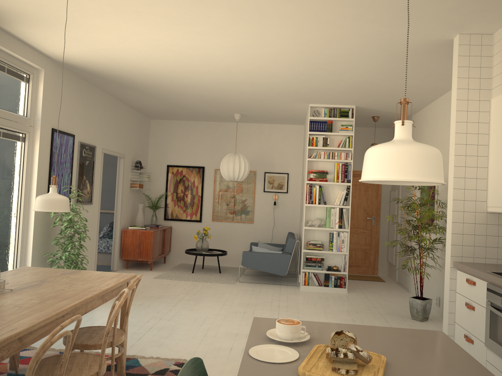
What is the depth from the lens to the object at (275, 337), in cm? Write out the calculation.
Edges: (266, 332), (309, 338)
Real span across the view ≈ 16.0 cm
Span in the image = √((309 − 266)² + (338 − 332)²) = 43 px
Focal length ≈ 430 px
Depth = focal length × real span ÷ span in the image = 430 × 16.0 ÷ 43 = 160.0 cm
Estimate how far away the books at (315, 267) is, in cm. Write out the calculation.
Edges: (304, 266), (324, 269)
Real span across the view ≈ 30.9 cm
Span in the image = √((324 − 304)² + (269 − 266)²) = 20 px
Depth = focal length × real span ÷ span in the image = 430 × 30.9 ÷ 20 = 664.4 cm
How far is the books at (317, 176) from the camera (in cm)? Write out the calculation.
Edges: (308, 176), (327, 176)
Real span across the view ≈ 29.3 cm
Span in the image = 327 − 308 = 19 px
Depth = focal length × real span ÷ span in the image = 430 × 29.3 ÷ 19 = 663.1 cm
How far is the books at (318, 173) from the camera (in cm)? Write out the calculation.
Edges: (308, 172), (328, 173)
Real span across the view ≈ 32.7 cm
Span in the image = √((328 − 308)² + (173 − 172)²) = 20 px
Depth = focal length × real span ÷ span in the image = 430 × 32.7 ÷ 20 = 703.1 cm
